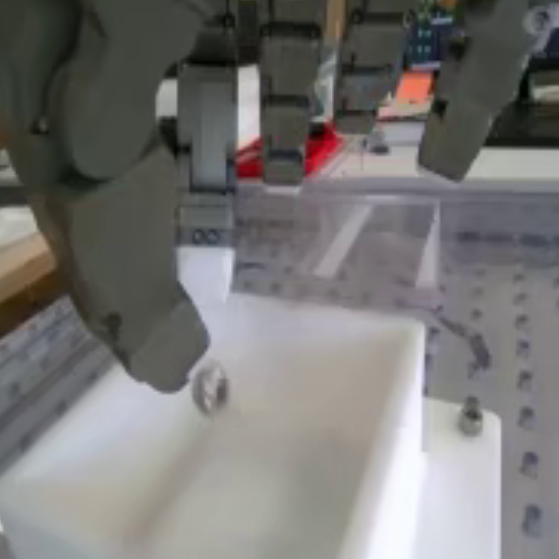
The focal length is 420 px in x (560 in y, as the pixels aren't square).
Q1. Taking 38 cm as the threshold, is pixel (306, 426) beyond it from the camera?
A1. no

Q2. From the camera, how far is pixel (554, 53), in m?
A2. It's 0.893 m away.

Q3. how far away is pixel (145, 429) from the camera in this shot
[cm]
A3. About 16.9 cm.

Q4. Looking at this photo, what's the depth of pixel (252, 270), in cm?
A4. It's about 36.8 cm away.

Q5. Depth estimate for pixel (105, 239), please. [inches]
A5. 2.9 in from the camera.

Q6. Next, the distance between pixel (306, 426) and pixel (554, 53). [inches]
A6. Close to 39.2 in.

